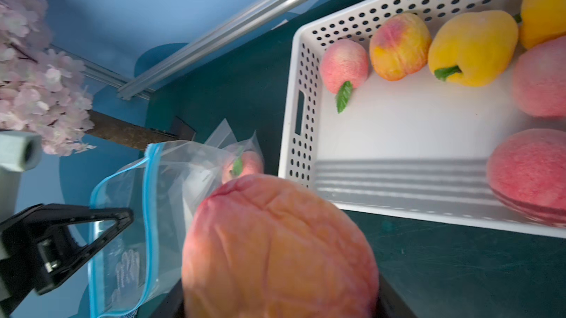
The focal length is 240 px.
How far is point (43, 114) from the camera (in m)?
0.424
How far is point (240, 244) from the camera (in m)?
0.071
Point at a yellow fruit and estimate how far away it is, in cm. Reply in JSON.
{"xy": [471, 51], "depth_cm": 24.3}
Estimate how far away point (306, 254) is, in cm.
7.0
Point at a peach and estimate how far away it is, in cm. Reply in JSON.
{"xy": [280, 274], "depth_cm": 6.8}
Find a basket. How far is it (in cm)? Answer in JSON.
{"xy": [394, 158], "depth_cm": 31.9}
